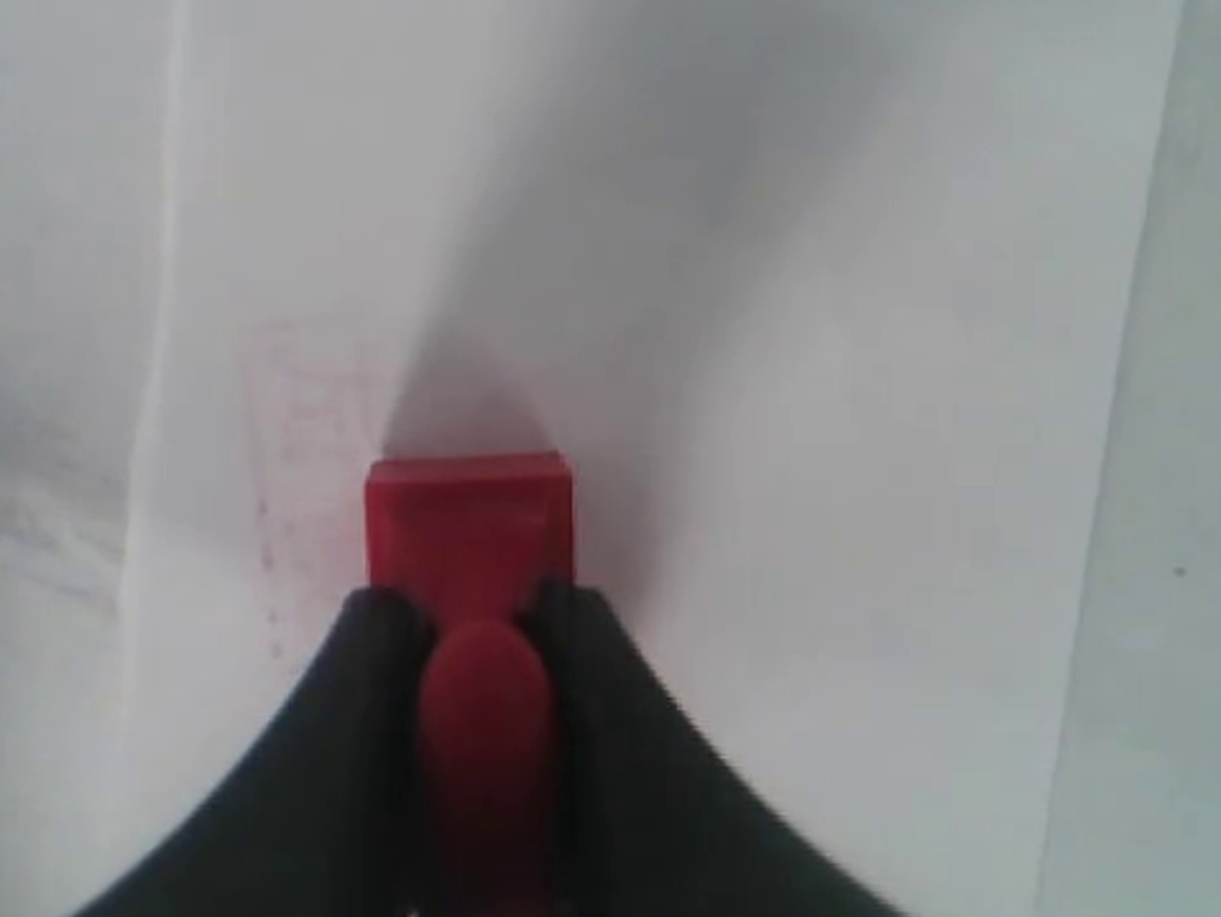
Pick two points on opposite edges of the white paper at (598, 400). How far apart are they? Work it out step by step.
Real size: about 10.4 cm
Edges: (161, 339), (1100, 471)
Apparent size = sqrt((1100 - 161)^2 + (471 - 339)^2) = 948 px
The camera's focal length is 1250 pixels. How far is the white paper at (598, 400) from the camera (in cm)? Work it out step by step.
Depth = focal length * real size / apparent size = 1250 * 10.4 / 948 = 13.7 cm
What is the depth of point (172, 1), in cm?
13.5
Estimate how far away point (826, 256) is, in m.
0.138
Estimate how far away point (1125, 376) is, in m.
0.139
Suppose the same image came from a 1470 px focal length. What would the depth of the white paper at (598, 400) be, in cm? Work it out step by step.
Depth = focal length * real size / apparent size = 1470 * 10.4 / 948 = 16.1 cm
